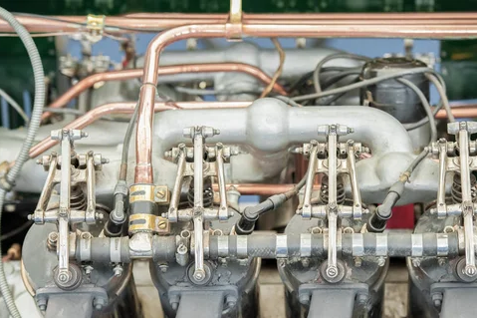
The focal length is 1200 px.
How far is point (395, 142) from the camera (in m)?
1.552
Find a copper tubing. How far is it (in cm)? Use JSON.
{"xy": [165, 72], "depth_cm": 170.9}
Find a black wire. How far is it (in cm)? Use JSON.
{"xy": [311, 74], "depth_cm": 178.1}
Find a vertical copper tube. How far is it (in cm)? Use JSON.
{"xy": [150, 93], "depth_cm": 151.3}
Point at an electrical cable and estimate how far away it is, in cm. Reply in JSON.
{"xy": [364, 83], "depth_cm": 163.8}
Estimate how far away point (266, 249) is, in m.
1.410
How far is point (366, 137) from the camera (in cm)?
156.5
